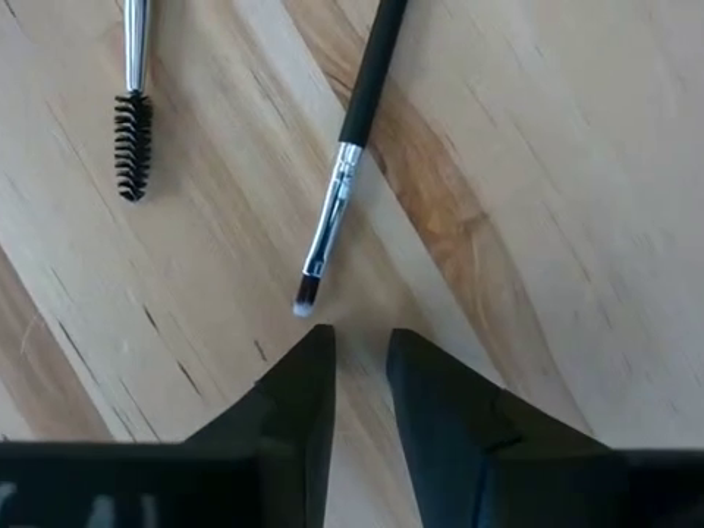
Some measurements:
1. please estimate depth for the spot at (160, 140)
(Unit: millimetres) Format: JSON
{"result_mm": 104}
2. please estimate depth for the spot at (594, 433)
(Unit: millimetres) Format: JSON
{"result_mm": 104}
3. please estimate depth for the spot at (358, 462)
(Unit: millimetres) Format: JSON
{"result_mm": 106}
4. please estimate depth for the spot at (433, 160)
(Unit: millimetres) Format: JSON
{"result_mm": 102}
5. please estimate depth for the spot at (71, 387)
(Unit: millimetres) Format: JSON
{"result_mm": 107}
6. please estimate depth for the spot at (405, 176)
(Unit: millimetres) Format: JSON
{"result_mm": 102}
